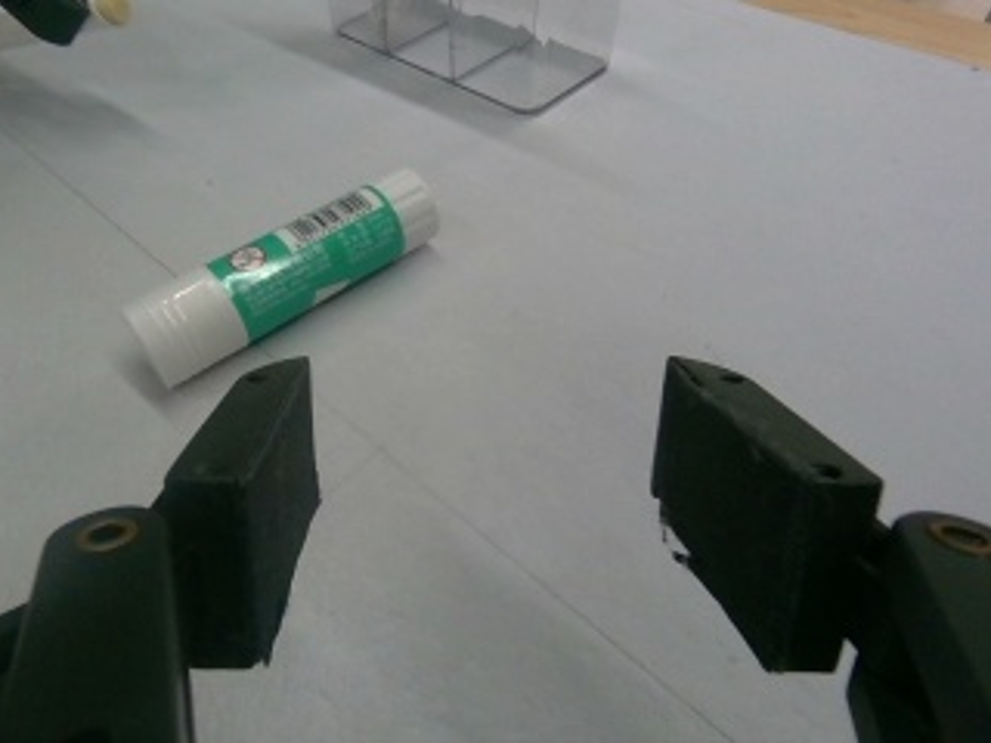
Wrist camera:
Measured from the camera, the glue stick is 19 cm away.
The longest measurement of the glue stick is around 10 cm.
